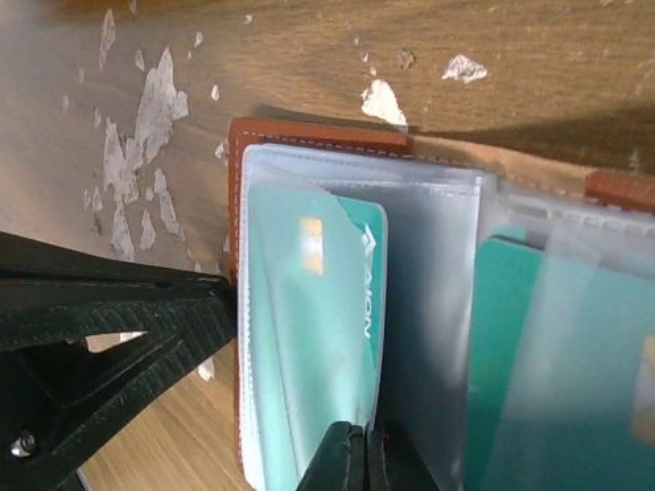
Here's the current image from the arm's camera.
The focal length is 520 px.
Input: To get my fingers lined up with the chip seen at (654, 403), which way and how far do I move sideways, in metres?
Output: 0.036 to the right
